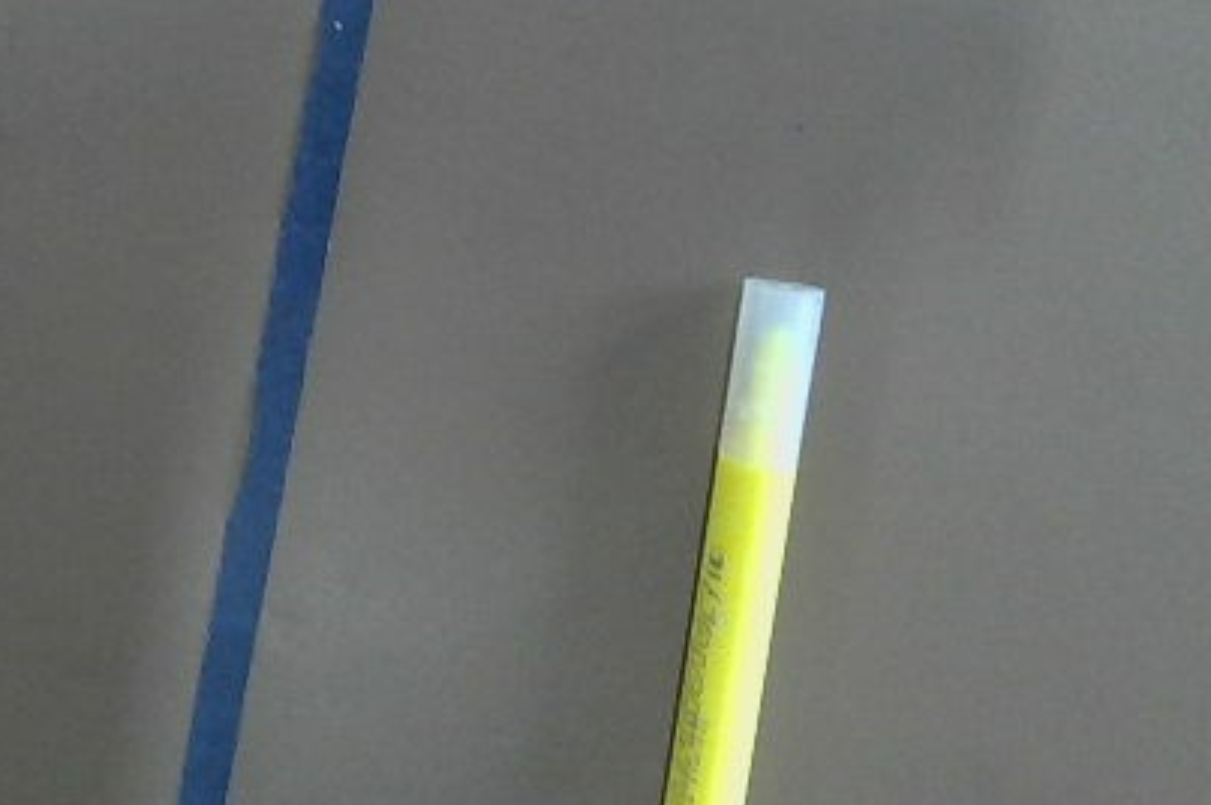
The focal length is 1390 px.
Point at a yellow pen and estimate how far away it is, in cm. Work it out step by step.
Location: (773, 349)
Edges: (696, 600), (773, 612)
Apparent size = sqrt((773 - 696)^2 + (612 - 600)^2) = 78 px
Actual size: about 1.5 cm
Distance = focal length * actual size / apparent size = 1390 * 1.5 / 78 = 26.7 cm
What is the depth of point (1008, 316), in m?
0.279
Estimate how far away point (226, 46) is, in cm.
27.4
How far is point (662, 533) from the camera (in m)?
0.284
